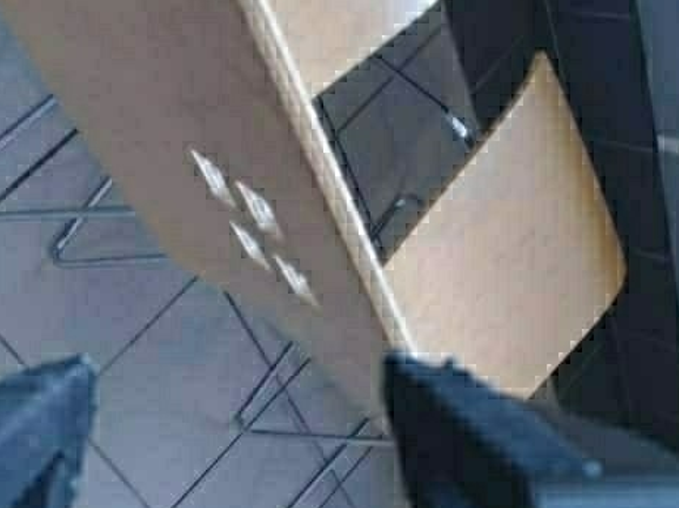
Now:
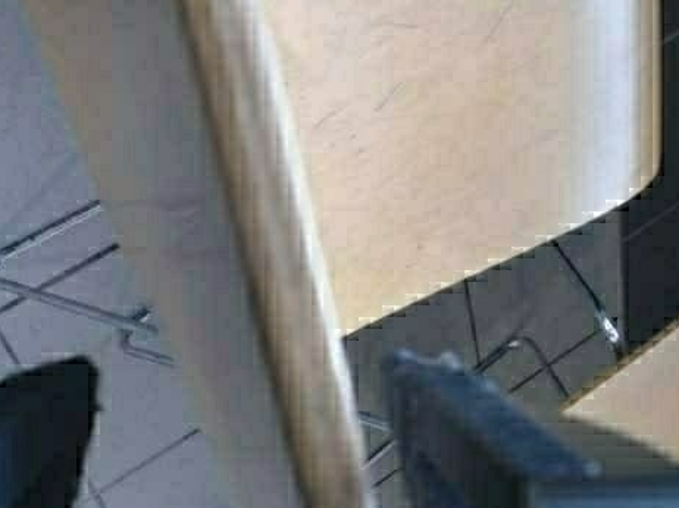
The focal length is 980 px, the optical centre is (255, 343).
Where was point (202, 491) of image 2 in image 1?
[157, 389]
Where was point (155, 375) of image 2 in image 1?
[90, 289]
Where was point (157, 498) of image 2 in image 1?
[119, 403]
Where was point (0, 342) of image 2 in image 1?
out of view
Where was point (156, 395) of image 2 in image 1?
[96, 307]
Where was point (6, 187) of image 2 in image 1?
out of view
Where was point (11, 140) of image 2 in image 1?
out of view
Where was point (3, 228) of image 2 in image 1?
out of view
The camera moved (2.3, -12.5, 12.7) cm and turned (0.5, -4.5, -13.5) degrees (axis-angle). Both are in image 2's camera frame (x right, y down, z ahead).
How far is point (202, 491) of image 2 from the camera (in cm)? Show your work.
Same point in image 1: (157, 389)
Lens distortion: small
Corrected for the turn = (157, 389) rotated by (-0.5, 4.5, 13.5) degrees = (225, 382)
Disparity in y = 382 − 491 = -109 px
Pixels from centre = 382 − 343 = 39 px
Depth = (focal length × move down − pixels from centre × move ahead) ÷ disparity = (980 × (-12.5) − 39 × 12.7) ÷ (-109) = (-12250 − 495.3) ÷ (-109) = -12745.3 ÷ (-109) = 116.9 cm
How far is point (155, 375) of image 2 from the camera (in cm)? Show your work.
Same point in image 1: (90, 289)
Lens distortion: small
Corrected for the turn = (90, 289) rotated by (-0.5, 4.5, 13.5) degrees = (184, 270)
Disparity in y = 270 − 375 = -105 px
Pixels from centre = 270 − 343 = -73 px
Depth = (focal length × move down − pixels from centre × move ahead) ÷ disparity = (980 × (-12.5) − (-73) × 12.7) ÷ (-105) = (-12250 − (-927.1)) ÷ (-105) = -11322.9 ÷ (-105) = 107.8 cm
